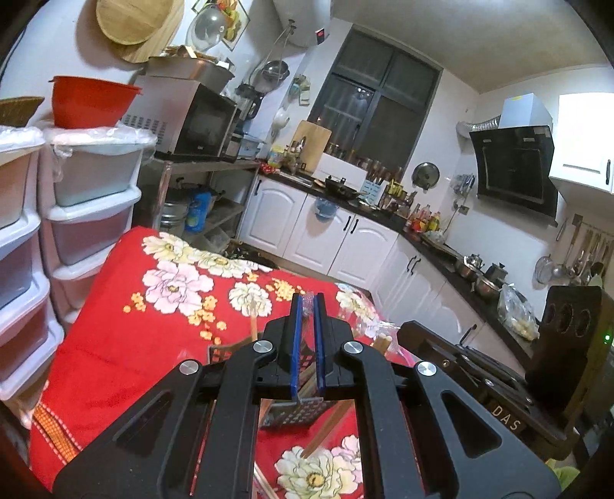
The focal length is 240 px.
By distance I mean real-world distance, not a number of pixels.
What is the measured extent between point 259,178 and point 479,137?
1781 millimetres

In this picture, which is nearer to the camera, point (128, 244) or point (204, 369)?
point (204, 369)

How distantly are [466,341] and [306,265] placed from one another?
4.678ft

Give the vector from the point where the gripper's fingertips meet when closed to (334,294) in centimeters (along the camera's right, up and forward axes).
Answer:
(8.6, -11.7, 58.5)

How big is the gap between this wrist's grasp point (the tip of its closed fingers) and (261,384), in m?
0.067

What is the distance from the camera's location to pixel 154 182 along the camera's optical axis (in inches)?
25.71

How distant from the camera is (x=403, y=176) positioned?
7.287 ft

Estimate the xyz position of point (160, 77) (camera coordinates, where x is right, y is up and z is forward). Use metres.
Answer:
(-0.505, 0.583, 0.549)

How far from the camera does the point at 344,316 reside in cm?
63.6

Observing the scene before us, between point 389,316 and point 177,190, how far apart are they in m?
1.497

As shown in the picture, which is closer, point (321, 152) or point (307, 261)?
point (307, 261)

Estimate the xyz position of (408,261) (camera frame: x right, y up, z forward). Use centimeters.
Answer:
(71.9, -11.3, 156.4)

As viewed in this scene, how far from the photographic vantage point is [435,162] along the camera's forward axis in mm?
2116

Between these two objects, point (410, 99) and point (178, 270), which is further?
point (410, 99)

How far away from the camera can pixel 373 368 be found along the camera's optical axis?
0.067m

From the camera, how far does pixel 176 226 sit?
0.806m

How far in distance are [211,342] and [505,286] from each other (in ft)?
3.452

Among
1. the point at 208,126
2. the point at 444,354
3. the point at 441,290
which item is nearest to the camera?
the point at 444,354

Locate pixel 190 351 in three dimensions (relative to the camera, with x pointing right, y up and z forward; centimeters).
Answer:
(-20.1, -18.6, 34.7)

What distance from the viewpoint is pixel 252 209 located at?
6.054ft

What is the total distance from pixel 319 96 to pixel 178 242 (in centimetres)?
219.0

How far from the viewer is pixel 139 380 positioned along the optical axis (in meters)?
0.244

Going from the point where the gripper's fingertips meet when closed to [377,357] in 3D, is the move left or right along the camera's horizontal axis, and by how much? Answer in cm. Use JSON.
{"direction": "right", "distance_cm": 2.5}

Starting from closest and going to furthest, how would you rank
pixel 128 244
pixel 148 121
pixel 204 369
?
pixel 204 369, pixel 128 244, pixel 148 121

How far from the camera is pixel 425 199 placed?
2225 millimetres

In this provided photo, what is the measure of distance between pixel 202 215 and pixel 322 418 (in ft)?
3.302

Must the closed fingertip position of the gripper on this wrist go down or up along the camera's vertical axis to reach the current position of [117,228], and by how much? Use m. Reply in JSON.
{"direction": "up", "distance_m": 0.085}
